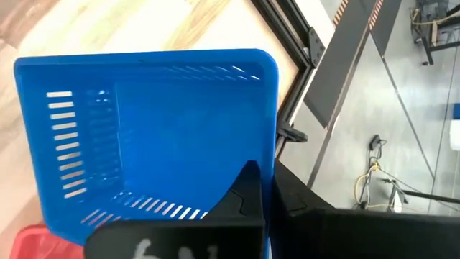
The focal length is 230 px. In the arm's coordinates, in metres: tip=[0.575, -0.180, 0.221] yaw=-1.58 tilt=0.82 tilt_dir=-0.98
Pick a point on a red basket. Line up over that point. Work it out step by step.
Red basket: pixel (37, 244)
Spot straight below the gripper: (112, 154)
Offset right in the picture ≈ -0.071 m
Offset up in the picture ≈ -0.085 m
Picture right, in the arm's axes = (cos(yaw), sin(yaw)) = (cos(-1.58), sin(-1.58)) = (-0.009, -1.000)
Picture up, in the arm's axes = (-sin(yaw), cos(yaw)) = (1.000, -0.009)
Move = offset right · picture right + offset up · picture up = -0.071 · (-0.009, -1.000) + (-0.085) · (1.000, -0.009) = (-0.084, 0.072) m
Goal = tip + move = (0.575, -0.180) + (-0.084, 0.072) = (0.491, -0.108) m
Length of the move = √((-0.084)² + 0.072²) = 0.111 m
Lined up to begin with (within 0.02 m)? 0.111 ≥ 0.02, so no
